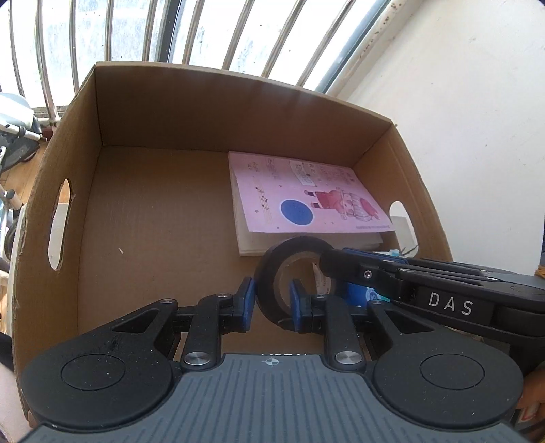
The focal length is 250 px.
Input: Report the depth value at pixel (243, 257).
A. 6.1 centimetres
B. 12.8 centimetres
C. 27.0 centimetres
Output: C
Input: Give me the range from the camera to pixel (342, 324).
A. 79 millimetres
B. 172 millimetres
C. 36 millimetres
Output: A
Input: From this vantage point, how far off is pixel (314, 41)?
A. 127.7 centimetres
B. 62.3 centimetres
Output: B
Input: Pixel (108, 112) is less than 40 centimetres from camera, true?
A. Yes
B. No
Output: A
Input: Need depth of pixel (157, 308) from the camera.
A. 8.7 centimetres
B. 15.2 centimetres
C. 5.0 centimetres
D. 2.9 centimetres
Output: A
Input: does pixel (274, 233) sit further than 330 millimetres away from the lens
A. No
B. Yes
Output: A
